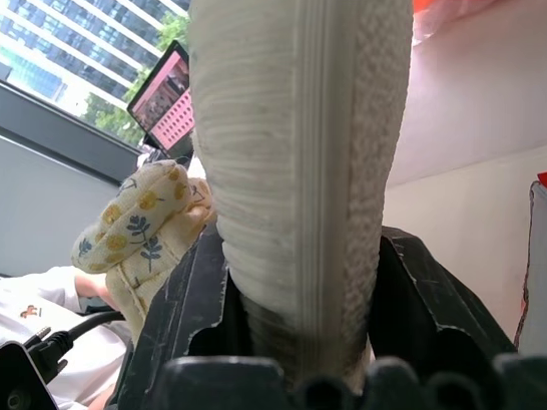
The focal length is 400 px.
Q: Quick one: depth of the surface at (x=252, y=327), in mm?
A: The surface at (x=252, y=327) has a depth from the camera of 65 mm.
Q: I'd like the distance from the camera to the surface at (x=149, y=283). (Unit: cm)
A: From where the picture was taken, the surface at (x=149, y=283) is about 13.1 cm away.
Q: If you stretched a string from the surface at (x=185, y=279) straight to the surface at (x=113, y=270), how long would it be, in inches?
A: The surface at (x=185, y=279) and the surface at (x=113, y=270) sit about 3.1 in from each other.
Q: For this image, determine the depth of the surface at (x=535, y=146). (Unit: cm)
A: From where the picture was taken, the surface at (x=535, y=146) is about 22.8 cm away.
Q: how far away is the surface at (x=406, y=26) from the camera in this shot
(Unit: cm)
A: The depth of the surface at (x=406, y=26) is 6.2 cm.
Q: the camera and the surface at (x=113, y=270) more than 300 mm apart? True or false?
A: false
